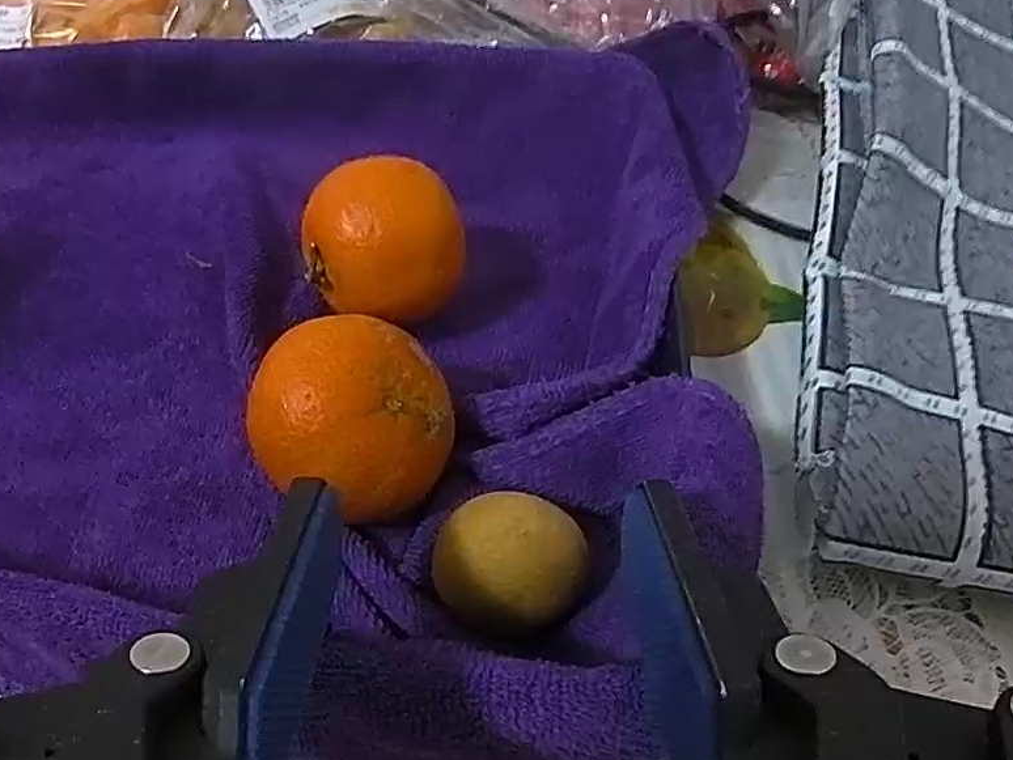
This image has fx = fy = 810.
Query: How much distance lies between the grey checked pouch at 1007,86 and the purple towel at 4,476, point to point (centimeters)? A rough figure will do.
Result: Best guess: 33 centimeters.
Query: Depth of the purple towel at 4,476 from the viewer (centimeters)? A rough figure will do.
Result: Maybe 16 centimeters.
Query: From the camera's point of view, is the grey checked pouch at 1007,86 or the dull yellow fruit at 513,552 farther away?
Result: The grey checked pouch is further away.
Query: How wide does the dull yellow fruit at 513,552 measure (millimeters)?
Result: 27 millimeters
